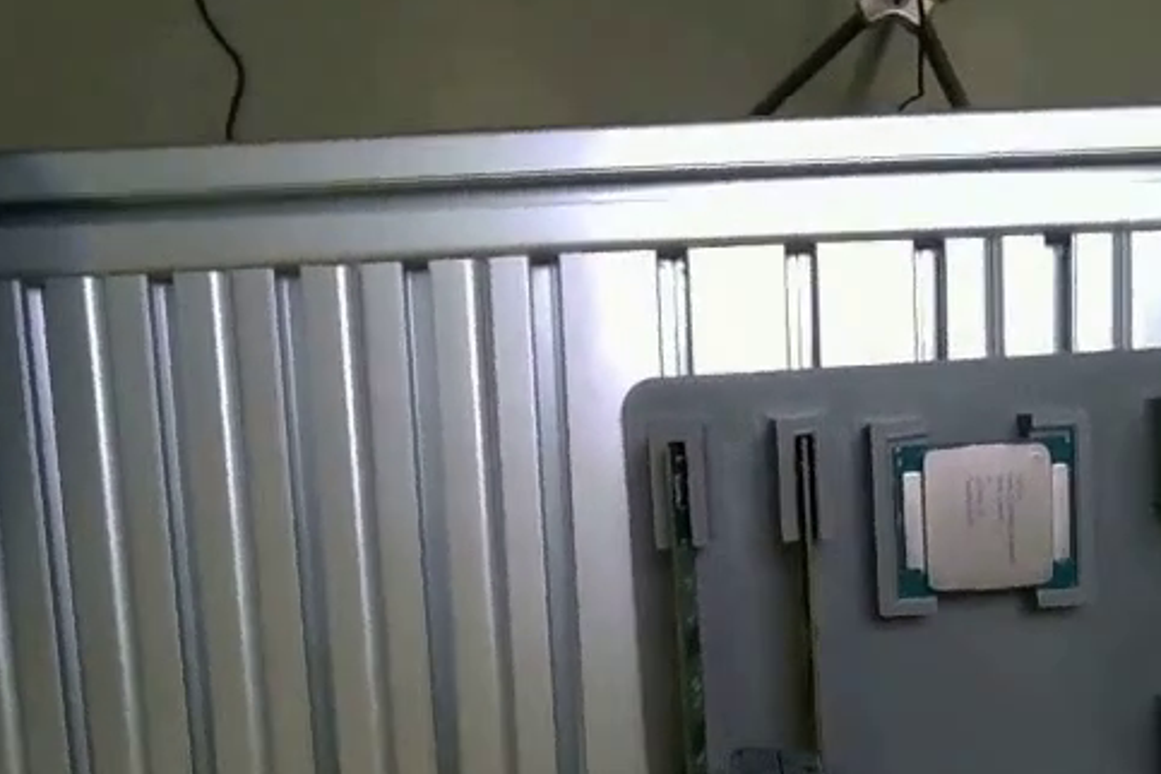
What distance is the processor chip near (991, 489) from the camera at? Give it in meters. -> 0.276
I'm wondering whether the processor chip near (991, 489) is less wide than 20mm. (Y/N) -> N.
